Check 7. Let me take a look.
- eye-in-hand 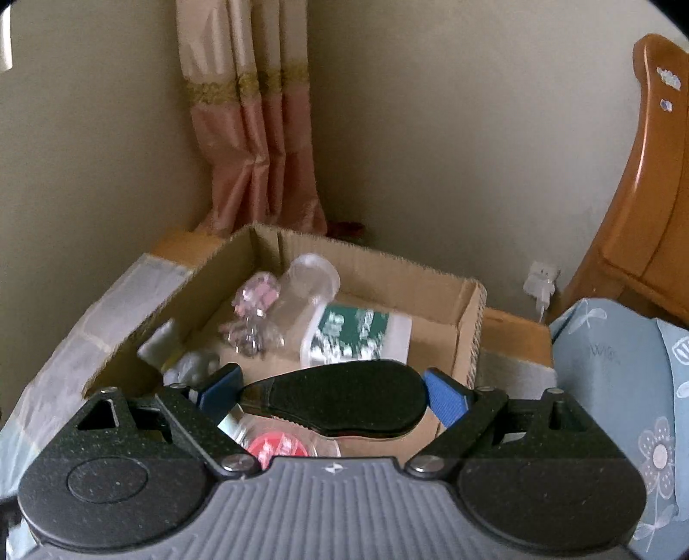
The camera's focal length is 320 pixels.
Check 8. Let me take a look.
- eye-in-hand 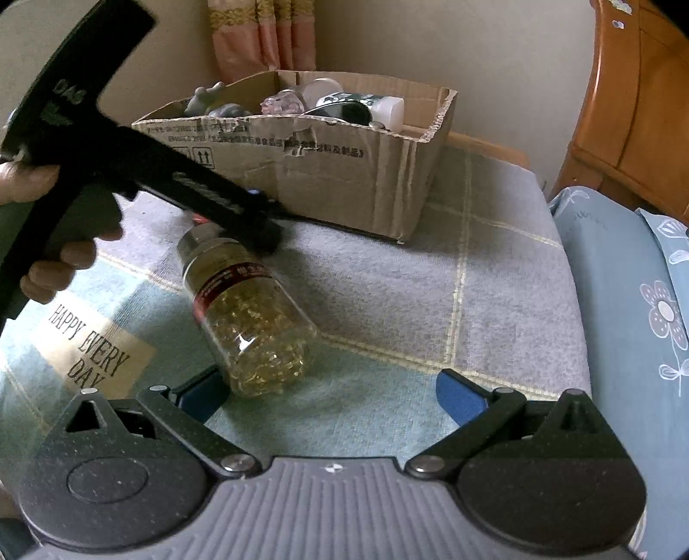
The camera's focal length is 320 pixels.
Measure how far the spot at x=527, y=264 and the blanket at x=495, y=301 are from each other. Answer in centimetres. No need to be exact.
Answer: 6 centimetres.
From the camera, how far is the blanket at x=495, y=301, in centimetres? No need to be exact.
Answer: 19 centimetres.
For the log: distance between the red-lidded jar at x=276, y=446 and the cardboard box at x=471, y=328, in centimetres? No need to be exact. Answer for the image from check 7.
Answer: 18 centimetres.
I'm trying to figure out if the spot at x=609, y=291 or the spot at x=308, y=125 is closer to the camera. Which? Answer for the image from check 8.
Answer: The spot at x=308, y=125.
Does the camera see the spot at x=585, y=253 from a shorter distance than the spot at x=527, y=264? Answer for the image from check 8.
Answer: Nope.
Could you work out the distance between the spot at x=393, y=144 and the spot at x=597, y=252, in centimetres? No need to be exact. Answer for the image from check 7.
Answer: 55 centimetres.
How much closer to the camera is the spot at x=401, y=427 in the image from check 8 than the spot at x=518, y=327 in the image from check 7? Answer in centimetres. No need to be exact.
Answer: 20 centimetres.
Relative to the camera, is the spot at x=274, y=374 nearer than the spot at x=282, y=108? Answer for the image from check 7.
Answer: Yep.
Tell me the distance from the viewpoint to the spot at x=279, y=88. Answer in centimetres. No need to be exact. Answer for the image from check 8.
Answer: 38 centimetres.
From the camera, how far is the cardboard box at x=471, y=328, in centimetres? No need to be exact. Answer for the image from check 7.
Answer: 25 centimetres.
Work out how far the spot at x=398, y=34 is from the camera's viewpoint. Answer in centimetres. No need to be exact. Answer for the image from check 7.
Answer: 54 centimetres.
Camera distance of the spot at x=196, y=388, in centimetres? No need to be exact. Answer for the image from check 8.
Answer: 10 centimetres.
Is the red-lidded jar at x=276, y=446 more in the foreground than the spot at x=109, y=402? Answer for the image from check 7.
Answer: Nope.
